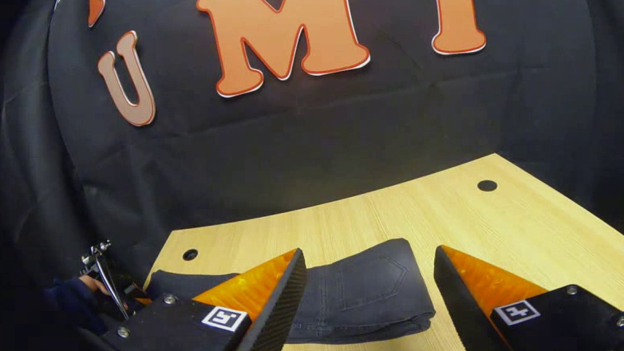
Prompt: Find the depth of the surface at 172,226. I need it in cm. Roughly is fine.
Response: 86 cm

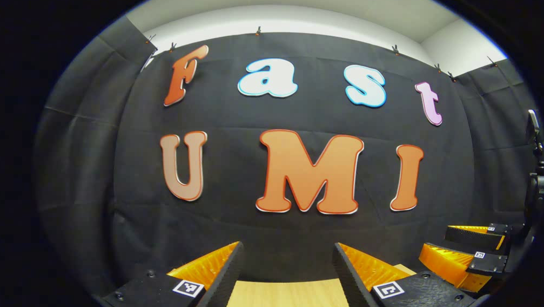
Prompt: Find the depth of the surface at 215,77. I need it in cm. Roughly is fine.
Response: 59 cm

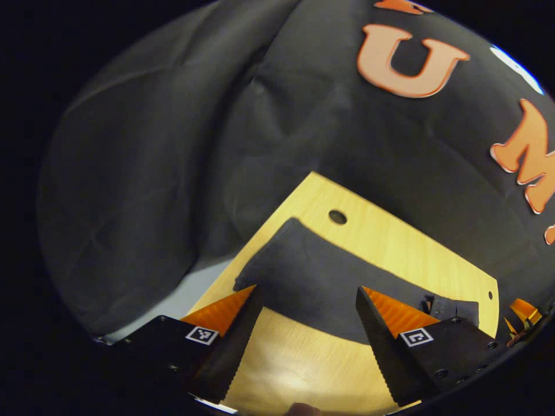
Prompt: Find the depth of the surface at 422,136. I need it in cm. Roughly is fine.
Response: 34 cm

